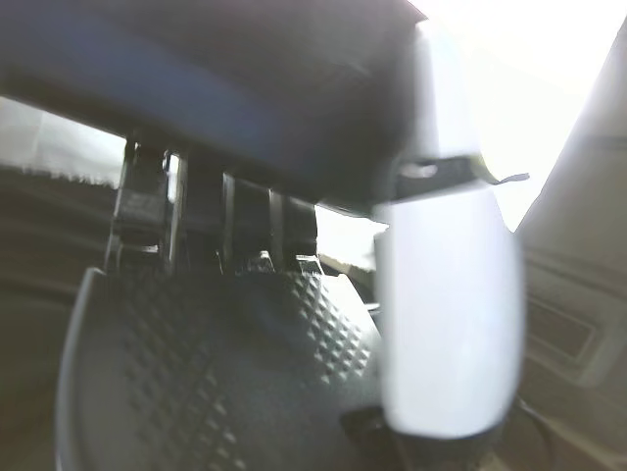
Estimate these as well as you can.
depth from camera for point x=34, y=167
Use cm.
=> 30.2 cm
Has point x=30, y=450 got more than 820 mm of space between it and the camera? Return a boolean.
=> false
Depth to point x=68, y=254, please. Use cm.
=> 50.7 cm
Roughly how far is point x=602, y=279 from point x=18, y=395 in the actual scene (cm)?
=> 179.6 cm
